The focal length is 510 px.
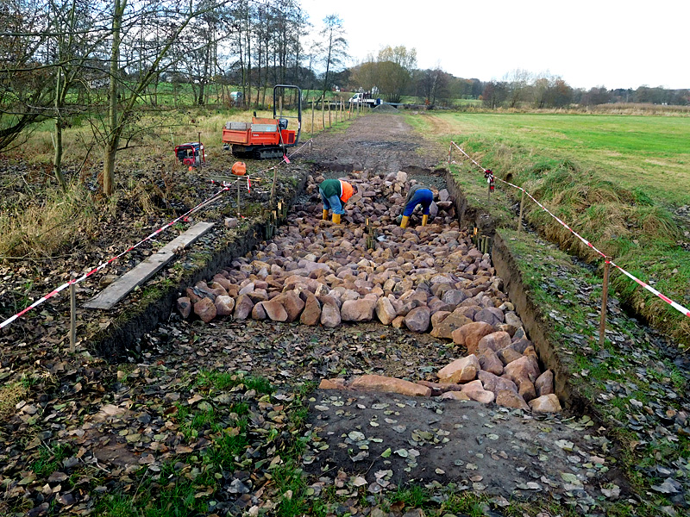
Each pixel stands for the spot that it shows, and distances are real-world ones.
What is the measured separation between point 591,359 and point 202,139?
16966mm

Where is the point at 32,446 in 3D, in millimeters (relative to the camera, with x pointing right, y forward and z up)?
(-2233, 3668, -1346)

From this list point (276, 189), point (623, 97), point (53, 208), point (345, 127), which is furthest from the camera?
point (623, 97)

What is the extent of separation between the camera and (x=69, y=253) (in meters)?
7.22

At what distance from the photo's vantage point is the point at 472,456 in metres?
3.97

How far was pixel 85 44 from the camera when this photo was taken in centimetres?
756

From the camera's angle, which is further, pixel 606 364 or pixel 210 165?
pixel 210 165

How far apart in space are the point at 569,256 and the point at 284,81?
41633 mm

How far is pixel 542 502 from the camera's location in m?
3.50

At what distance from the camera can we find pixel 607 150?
802 inches

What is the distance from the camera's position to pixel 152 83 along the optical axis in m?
9.23

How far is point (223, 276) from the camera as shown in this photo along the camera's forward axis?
813 cm

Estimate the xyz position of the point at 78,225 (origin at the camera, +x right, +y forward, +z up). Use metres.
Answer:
(-4.14, 7.97, 0.52)

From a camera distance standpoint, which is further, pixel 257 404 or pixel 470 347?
pixel 470 347

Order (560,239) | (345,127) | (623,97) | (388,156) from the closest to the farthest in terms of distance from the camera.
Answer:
(560,239) < (388,156) < (345,127) < (623,97)

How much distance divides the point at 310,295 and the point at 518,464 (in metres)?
3.92

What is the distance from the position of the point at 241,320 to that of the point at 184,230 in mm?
2794

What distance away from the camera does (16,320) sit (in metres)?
5.27

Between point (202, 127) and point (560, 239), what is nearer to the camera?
point (560, 239)

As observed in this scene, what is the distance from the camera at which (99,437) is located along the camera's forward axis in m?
3.86

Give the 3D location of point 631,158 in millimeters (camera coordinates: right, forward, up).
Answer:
(10024, 17953, 3512)

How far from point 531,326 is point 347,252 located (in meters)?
4.77

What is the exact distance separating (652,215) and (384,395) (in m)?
6.71
